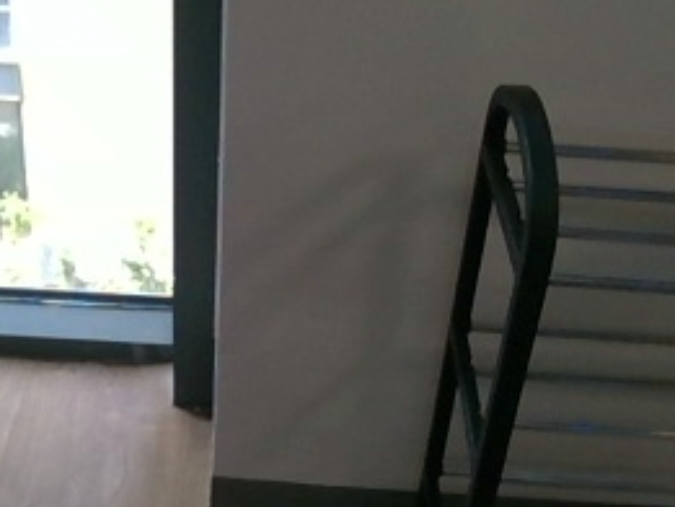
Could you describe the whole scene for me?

This is an indoor spot with a plain greyish wall and a light wood-look floor. On the right is a rack with a dark rounded end frame and several thin metal bars, casting soft shadows on the wall. On the left, bright daylight and some green plants show through glass in a dark frame.

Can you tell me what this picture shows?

It shows a dark-framed rack with thin metal bars standing against a plain wall, next to a bright glass door or window.

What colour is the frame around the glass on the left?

Dark, close to black

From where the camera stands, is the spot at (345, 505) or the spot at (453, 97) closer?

The spot at (453, 97)

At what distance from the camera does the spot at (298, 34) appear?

Around 67.2cm

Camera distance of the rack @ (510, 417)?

Around 58.6cm

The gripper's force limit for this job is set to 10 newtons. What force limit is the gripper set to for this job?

The gripper's force limit is 10 newtons.

